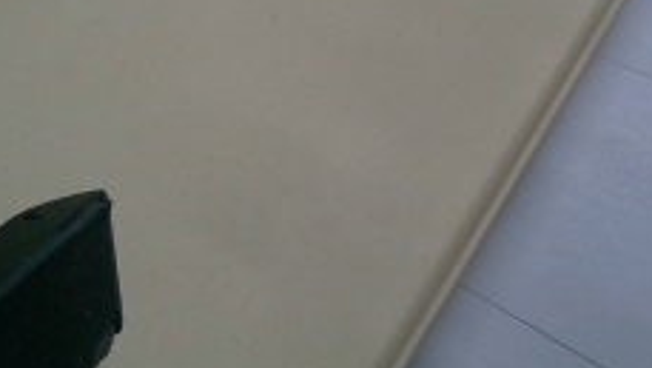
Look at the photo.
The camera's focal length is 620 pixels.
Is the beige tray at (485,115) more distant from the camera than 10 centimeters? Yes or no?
yes
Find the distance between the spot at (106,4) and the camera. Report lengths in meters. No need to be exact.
0.26 meters
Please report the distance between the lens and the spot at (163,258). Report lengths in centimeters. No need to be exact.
21 centimeters
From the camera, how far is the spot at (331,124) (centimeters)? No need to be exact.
22 centimeters
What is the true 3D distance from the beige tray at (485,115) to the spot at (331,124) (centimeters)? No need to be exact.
5 centimeters
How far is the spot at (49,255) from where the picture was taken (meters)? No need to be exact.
0.08 meters
